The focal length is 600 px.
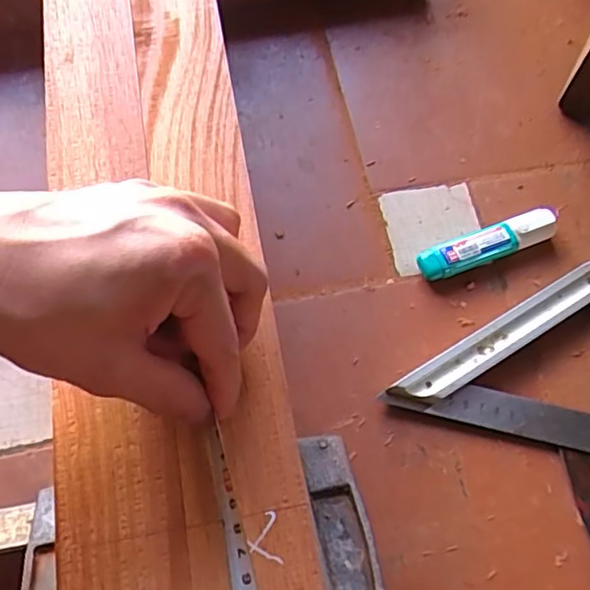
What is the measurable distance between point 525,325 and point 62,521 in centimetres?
30.3

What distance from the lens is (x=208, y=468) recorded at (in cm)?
26.6

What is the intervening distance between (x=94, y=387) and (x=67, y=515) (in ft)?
0.231

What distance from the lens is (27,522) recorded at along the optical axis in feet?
1.100

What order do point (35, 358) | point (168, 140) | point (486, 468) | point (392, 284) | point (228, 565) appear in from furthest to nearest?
point (392, 284) > point (486, 468) > point (168, 140) > point (228, 565) > point (35, 358)

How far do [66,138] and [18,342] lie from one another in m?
0.170

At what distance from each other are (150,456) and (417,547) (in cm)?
18.1

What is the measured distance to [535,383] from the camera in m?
0.395

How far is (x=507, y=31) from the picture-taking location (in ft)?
1.740

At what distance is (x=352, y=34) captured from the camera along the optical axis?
52.6 cm

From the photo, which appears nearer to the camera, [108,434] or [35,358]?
[35,358]

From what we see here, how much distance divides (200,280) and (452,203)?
11.45 inches

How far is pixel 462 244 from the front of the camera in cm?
42.8

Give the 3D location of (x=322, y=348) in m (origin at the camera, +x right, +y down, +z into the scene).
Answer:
(0.019, 0.036, 0.408)

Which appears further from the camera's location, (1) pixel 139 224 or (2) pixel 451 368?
(2) pixel 451 368

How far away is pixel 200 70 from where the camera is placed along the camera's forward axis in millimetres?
360

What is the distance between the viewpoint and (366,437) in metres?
0.381

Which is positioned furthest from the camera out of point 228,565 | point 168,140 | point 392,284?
point 392,284

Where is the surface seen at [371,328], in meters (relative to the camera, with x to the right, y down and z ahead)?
(0.053, 0.023, 0.415)

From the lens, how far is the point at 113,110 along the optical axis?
1.139 feet

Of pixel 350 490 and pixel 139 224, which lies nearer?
pixel 139 224

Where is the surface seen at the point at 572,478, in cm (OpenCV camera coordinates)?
(17.3, 11.4, 37.3)

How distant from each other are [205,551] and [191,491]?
2.5 cm
